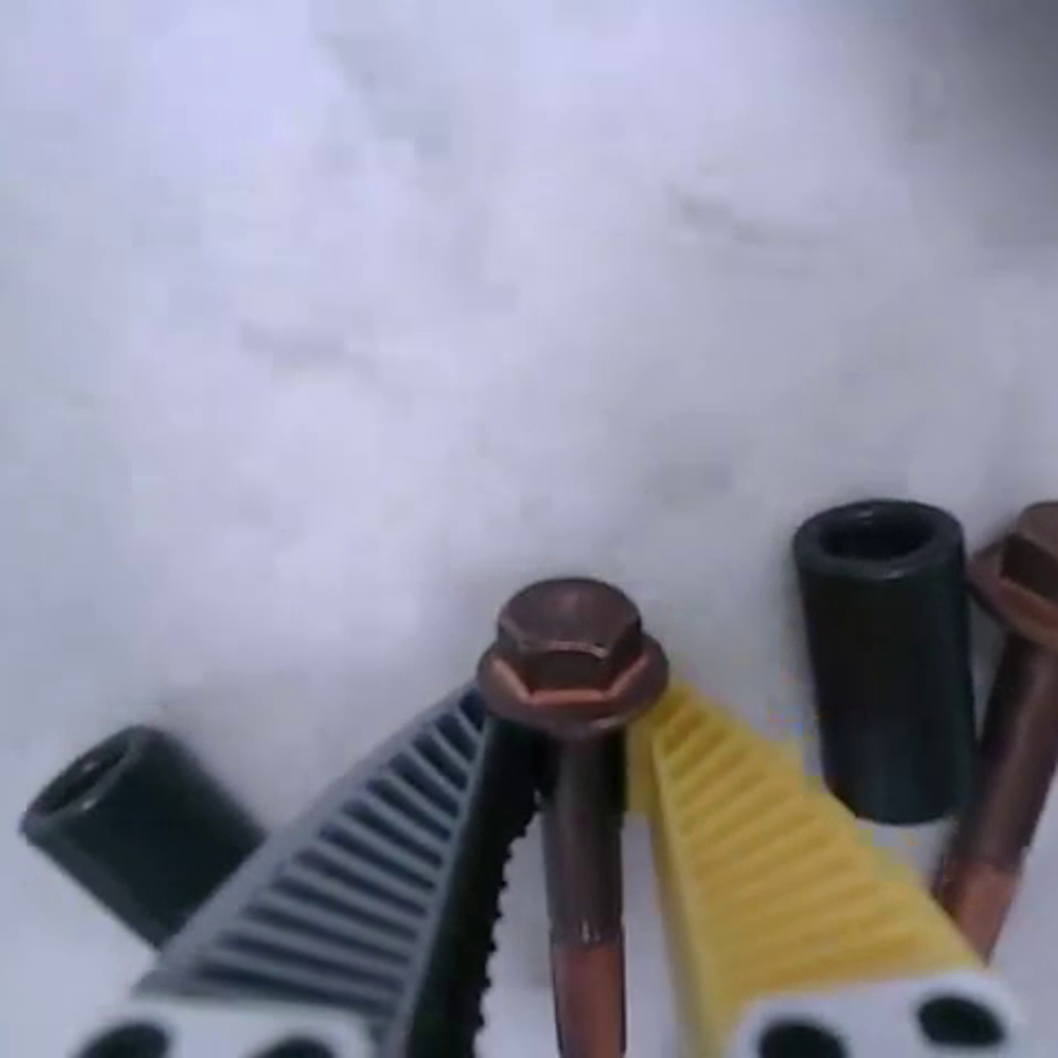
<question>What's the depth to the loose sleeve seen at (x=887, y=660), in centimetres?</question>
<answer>It's roughly 10.6 cm from the lens.</answer>
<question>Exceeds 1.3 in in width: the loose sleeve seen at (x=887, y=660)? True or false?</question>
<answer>false</answer>
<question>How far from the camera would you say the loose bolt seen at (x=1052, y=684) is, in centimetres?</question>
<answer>11.3 cm, roughly.</answer>
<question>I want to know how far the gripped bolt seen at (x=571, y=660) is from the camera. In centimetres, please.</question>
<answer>The gripped bolt seen at (x=571, y=660) sits about 9.8 cm away.</answer>
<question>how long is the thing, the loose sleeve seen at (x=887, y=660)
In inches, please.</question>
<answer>It comes to about 1.5 in.</answer>
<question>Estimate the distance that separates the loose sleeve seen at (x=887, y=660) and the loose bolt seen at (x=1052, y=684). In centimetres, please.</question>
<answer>Close to 2.2 cm.</answer>
